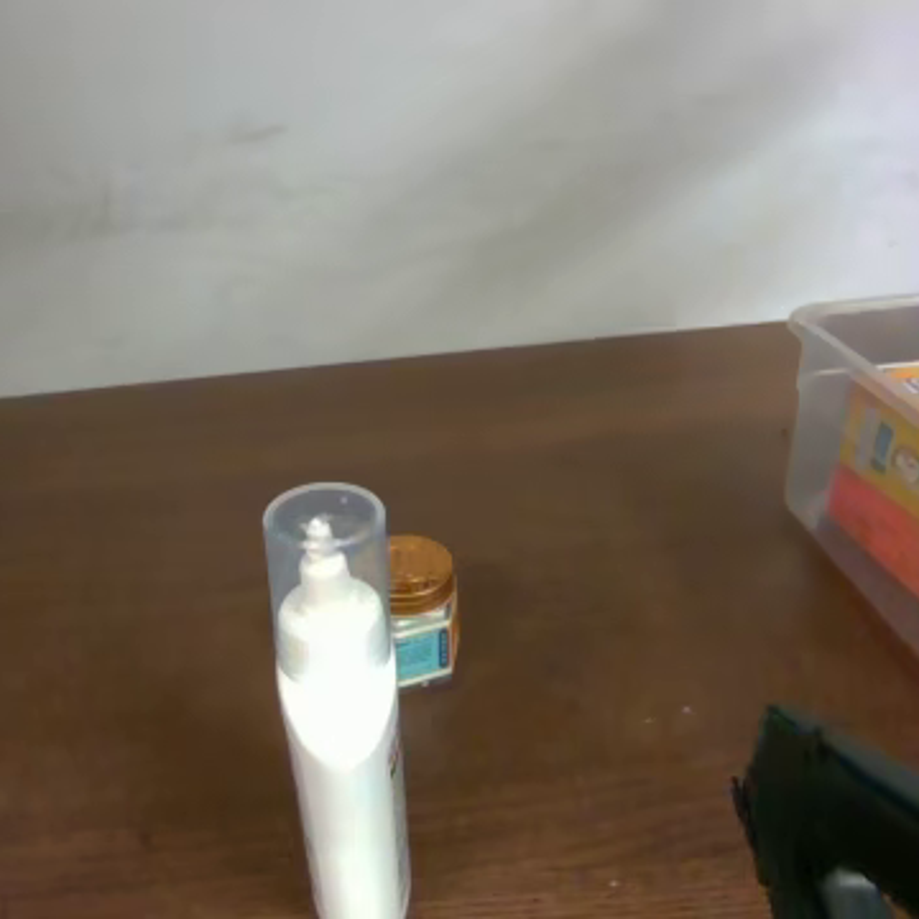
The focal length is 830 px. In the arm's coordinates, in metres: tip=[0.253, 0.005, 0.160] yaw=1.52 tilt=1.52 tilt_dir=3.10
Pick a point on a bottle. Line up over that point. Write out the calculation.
Bottle: pixel (343, 716)
Spot straight below the gripper: below the picture
Gap right in the picture ~ -0.007 m
Gap up in the picture ~ 0.074 m
Picture right, in the arm's axes = (cos(yaw), sin(yaw)) = (cos(1.52), sin(1.52)) = (0.051, 0.999)
Picture up, in the arm's axes = (-sin(yaw), cos(yaw)) = (-0.999, 0.051)
Move = gap right * picture right + gap up * picture up = -0.007 * (0.051, 0.999) + 0.074 * (-0.999, 0.051) = (-0.074, -0.003) m
Goal = tip + move = (0.253, 0.005) + (-0.074, -0.003) = (0.179, 0.002) m
Distance to move = sqrt((-0.074)**2 + (-0.003)**2) = 0.074 m
Lined up already (within 0.02 m)? 0.074 >= 0.02, so no
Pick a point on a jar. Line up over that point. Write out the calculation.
Jar: pixel (422, 608)
Spot straight below the gripper: below the picture
Gap right in the picture ~ 0.016 m
Gap up in the picture ~ 0.178 m
Picture right, in the arm's axes = (cos(yaw), sin(yaw)) = (cos(1.52), sin(1.52)) = (0.051, 0.999)
Picture up, in the arm's axes = (-sin(yaw), cos(yaw)) = (-0.999, 0.051)
Move = gap right * picture right + gap up * picture up = 0.016 * (0.051, 0.999) + 0.178 * (-0.999, 0.051) = (-0.177, 0.025) m
Goal = tip + move = (0.253, 0.005) + (-0.177, 0.025) = (0.076, 0.030) m
Distance to move = sqrt((-0.177)**2 + 0.025**2) = 0.179 m
Lined up already (within 0.02 m)? 0.179 >= 0.02, so no
